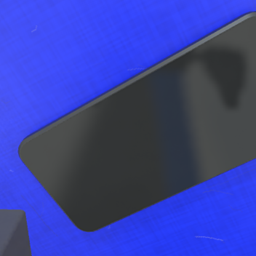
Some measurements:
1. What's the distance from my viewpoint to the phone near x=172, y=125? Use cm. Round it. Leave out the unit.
19
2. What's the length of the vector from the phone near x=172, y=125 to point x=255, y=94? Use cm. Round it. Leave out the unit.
5
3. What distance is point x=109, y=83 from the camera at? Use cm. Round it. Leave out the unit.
19
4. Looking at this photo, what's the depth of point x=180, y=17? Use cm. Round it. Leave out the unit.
17
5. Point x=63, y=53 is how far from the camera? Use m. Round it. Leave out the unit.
0.18
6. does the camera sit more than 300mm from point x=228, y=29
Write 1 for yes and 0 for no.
0
